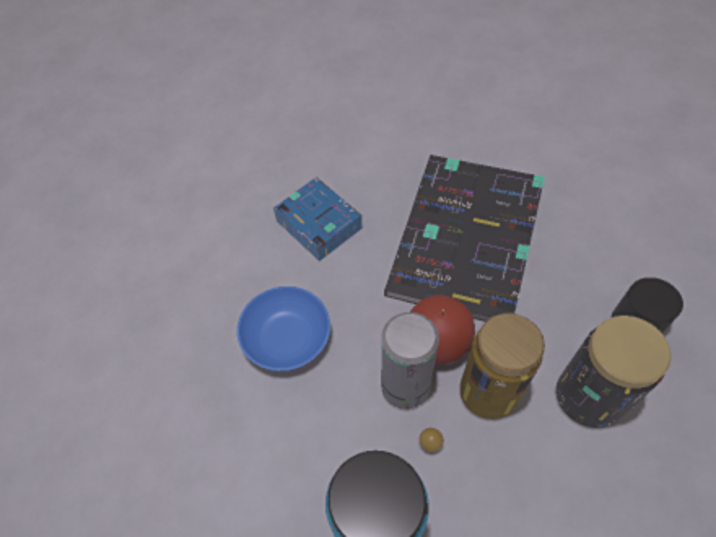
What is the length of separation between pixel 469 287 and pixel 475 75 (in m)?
0.378

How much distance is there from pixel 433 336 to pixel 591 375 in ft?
0.488

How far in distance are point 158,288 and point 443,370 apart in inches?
14.44

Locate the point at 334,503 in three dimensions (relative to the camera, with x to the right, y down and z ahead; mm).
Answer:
(-18, 187, 470)

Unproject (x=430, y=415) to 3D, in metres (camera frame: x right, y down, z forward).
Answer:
(0.079, 0.161, 0.657)

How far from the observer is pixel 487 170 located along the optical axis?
81.7cm

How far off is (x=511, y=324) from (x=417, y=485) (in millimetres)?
176

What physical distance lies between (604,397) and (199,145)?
0.631 metres

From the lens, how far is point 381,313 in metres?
0.725

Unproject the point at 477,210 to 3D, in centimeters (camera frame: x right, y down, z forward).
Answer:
(15.1, -7.2, 78.3)

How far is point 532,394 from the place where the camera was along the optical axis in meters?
0.667

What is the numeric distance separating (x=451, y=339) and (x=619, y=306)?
0.658 feet

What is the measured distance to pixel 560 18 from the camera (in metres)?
0.995

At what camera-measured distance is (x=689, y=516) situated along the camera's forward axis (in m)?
0.597

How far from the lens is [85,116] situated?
924 mm

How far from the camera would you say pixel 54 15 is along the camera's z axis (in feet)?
3.486

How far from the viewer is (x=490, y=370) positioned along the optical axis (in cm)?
55.8

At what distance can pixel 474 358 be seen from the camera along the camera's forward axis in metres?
0.571
